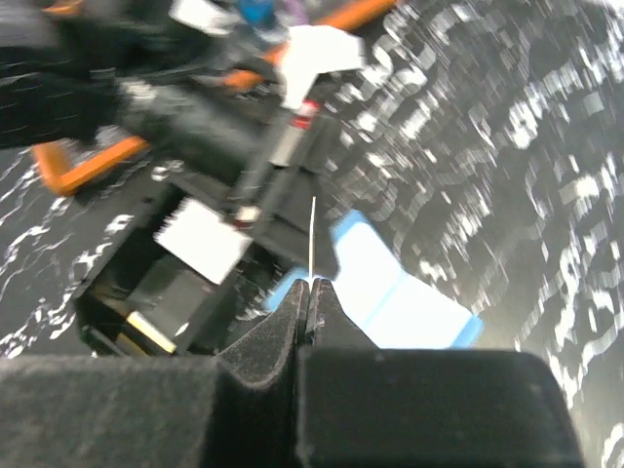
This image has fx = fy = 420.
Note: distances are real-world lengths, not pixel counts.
Estimate the distance that separates point <466, 27> and point <262, 341>.
~0.497 m
Tell me the distance from the viewpoint to point <466, 27>.
~0.471 m
Looking at this photo, what's the depth of point <619, 387>?
~0.328 m
